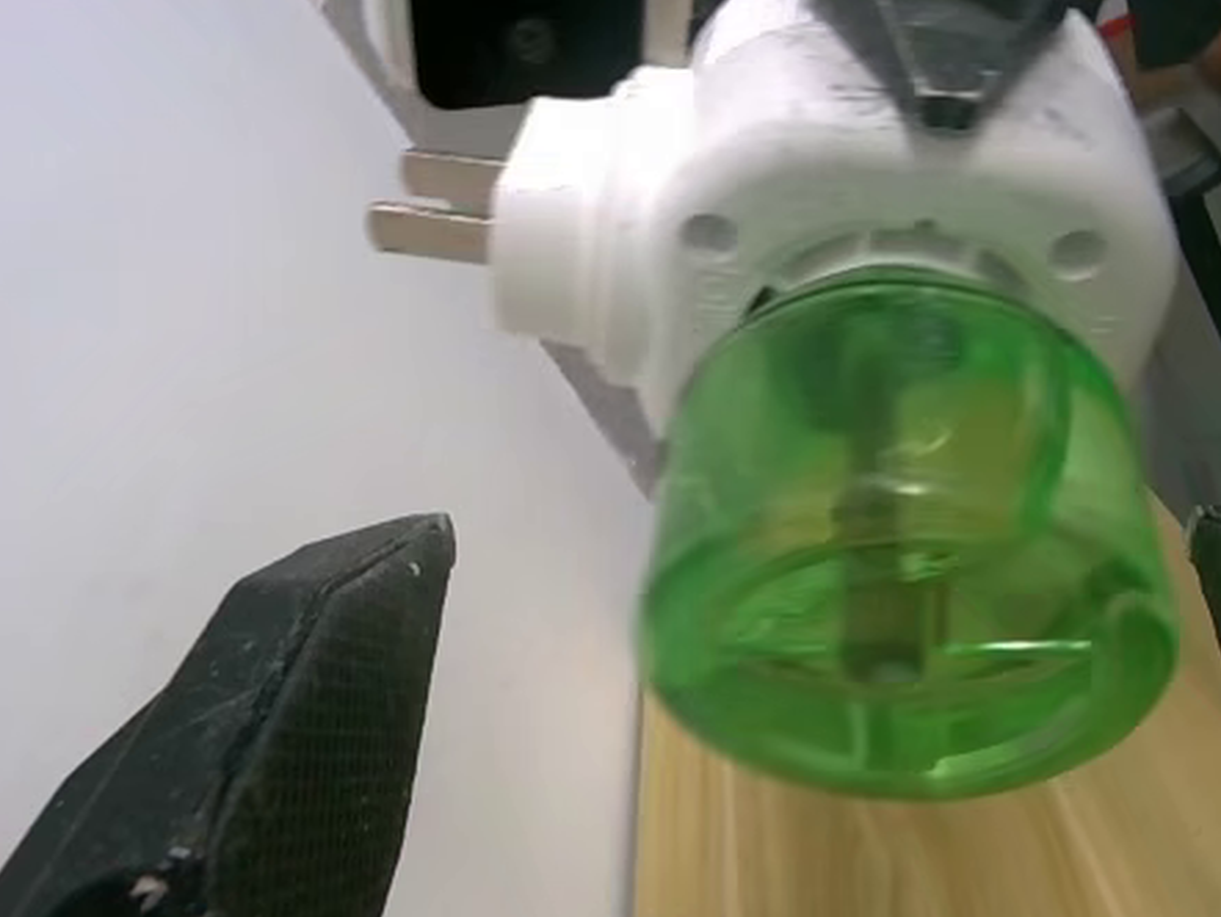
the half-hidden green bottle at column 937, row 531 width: 0.05m
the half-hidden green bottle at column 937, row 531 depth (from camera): 0.09m
